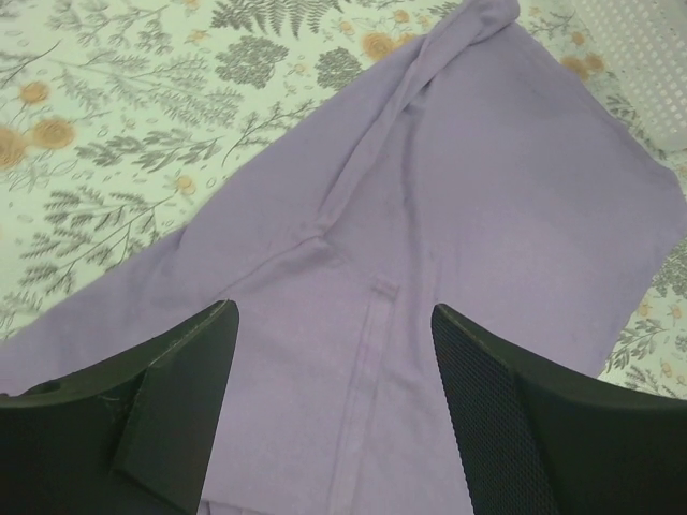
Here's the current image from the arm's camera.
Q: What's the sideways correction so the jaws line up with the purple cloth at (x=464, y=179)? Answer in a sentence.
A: I need to move sideways to line up with the purple cloth, and the move is 12.9 cm right.
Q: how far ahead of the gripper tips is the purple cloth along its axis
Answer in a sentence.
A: Depth-wise, along the approach, the purple cloth lies in front of the fingers by 25.0 cm.
